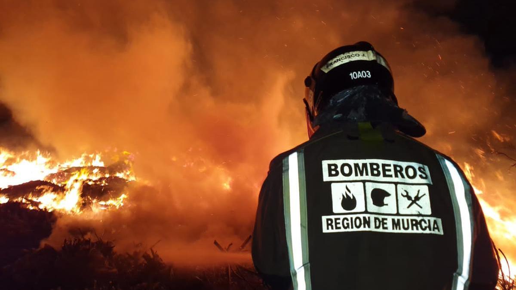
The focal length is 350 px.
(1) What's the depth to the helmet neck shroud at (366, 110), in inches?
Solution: The depth is 33.3 inches.
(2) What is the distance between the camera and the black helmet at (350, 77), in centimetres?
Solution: 106.9 centimetres or so.
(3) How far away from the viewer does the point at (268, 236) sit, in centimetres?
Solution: The point at (268, 236) sits about 75.2 centimetres away.
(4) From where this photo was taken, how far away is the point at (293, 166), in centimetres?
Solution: Close to 76.0 centimetres.
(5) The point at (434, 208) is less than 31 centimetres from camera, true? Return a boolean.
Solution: False
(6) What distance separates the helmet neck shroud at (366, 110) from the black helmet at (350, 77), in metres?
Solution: The distance is about 0.254 metres.
